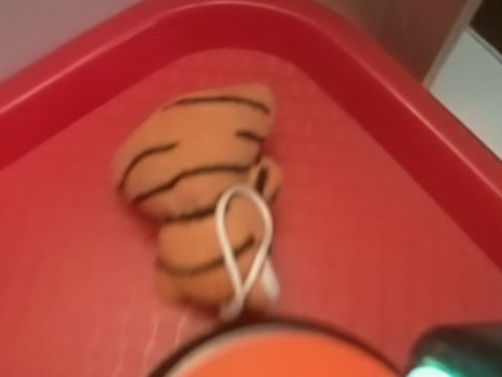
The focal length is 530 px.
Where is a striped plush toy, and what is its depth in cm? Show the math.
Position in the image: (194, 169)
Endpoints: (190, 94), (209, 305)
Apparent span = sqrt((209 - 190)^2 + (305 - 94)^2) = 212 px
True span: about 5.4 cm
Distance from the camera = focal length * true span / apparent span = 530 * 5.4 / 212 = 13.5 cm
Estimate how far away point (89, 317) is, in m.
0.150
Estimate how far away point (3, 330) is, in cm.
14.8
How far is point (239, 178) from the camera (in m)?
0.133
